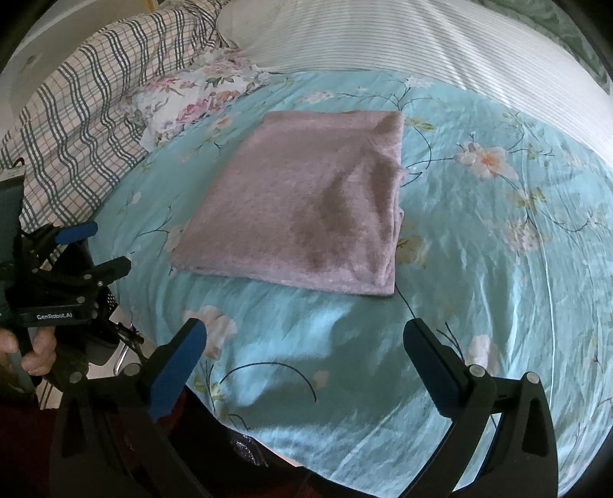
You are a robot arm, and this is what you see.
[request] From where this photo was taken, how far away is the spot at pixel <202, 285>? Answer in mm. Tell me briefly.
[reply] About 230 mm.
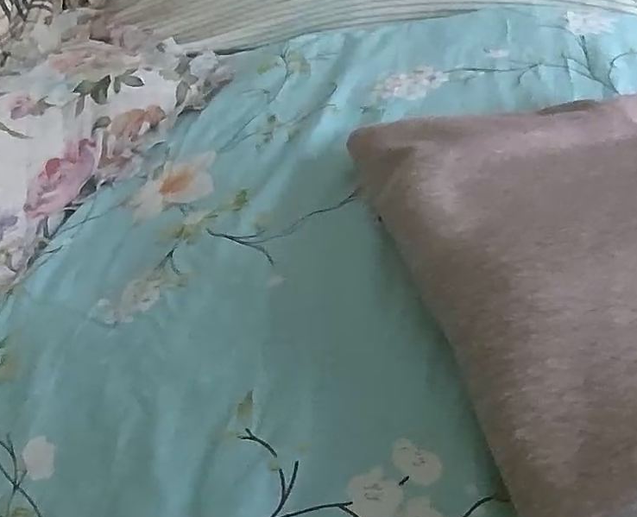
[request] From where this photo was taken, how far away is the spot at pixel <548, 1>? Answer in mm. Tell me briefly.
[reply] About 570 mm.
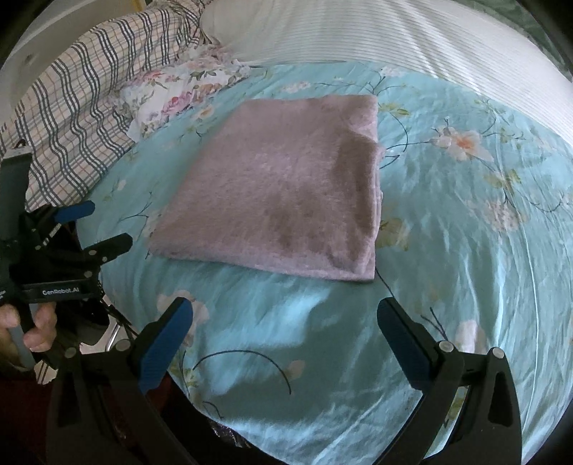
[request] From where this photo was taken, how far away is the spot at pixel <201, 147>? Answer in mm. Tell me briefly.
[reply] About 371 mm.
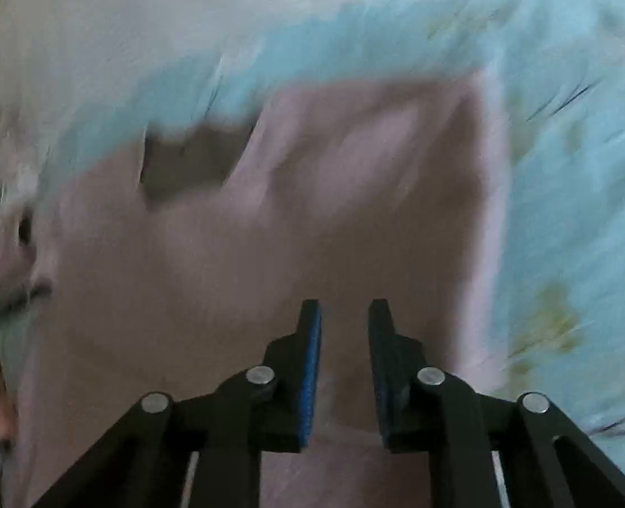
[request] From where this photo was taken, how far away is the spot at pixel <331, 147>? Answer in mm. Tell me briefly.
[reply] About 204 mm.
